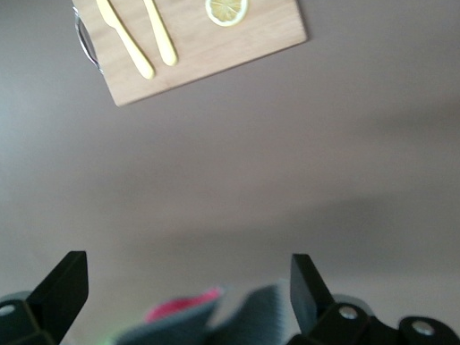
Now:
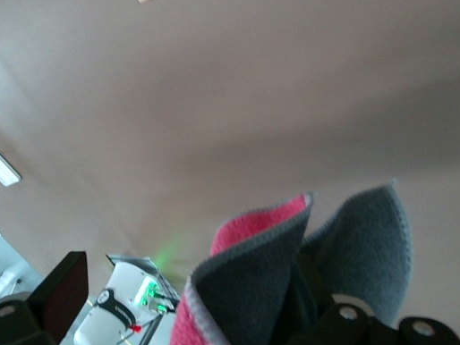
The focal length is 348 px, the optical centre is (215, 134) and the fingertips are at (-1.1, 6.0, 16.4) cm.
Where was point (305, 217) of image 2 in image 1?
[214, 305]
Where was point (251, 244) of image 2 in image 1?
[168, 322]
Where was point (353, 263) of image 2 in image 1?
[241, 342]
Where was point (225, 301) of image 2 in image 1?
out of view
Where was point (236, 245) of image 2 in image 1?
[155, 322]
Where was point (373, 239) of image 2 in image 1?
[257, 324]
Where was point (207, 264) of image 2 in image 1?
[130, 334]
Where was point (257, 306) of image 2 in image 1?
out of view
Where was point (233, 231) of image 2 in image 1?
[157, 312]
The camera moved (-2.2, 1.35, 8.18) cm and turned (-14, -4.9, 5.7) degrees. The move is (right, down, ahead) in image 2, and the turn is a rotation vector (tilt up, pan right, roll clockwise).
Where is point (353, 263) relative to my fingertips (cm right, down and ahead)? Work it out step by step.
Match in image 1: (241, 342)
Lens distortion: small
Without the rotation = (241, 342) rotated by (14, 4.9, -5.7) degrees = (282, 237)
Disparity in x = 282 - 353 = -71 px
Pixels from centre = 282 - 215 = 67 px
Depth = (focal length · move right - pixels from centre · move ahead) / disparity = (348 · (-2.2) - 67 · 8.18) / (-71) = (-765.6 - 548.06) / (-71) = -1313.66 / (-71) = 18.5 cm
Right of the camera = (x - centre x) · depth / focal length = (353 - 215) · 18.5 / 348 = 7.3 cm
Down from the camera = (y - centre y) · depth / focal length = (263 - 134) · 18.5 / 348 = 6.9 cm
Offset = (right, down, depth) - fingertips = (7.3, 6.9, 18.5) - (-1.1, 6.0, 16.4) = (8.4, 0.9, 2.1) cm
Between the fingers? no
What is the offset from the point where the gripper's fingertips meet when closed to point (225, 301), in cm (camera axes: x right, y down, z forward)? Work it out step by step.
Match in image 1: out of view, so can't triangulate
Estimated depth ≈ 15.3 cm
Right of the camera = (x - centre x) · depth / focal length = (225 - 215) · 15.3 / 348 = 0.4 cm
Down from the camera = (y - centre y) · depth / focal length = (301 - 134) · 15.3 / 348 = 7.3 cm
Offset = (right, down, depth) - fingertips = (0.4, 7.3, 15.3) - (-1.1, 6.0, 16.4) = (1.5, 1.3, -1.1) cm
Between the fingers? maybe
